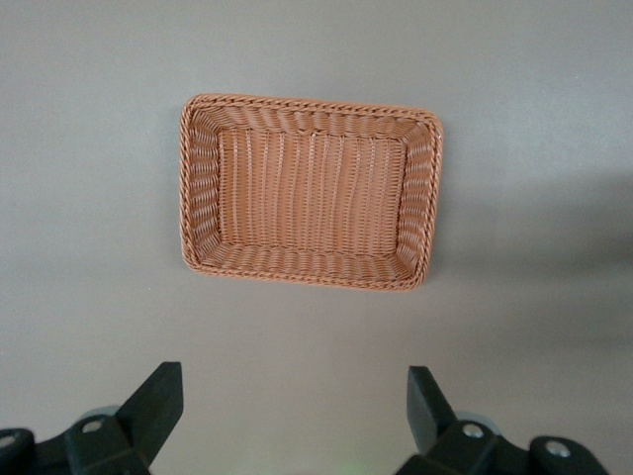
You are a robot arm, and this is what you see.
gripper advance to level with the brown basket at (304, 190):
42 cm
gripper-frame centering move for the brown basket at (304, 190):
left: 1 cm and up: 10 cm
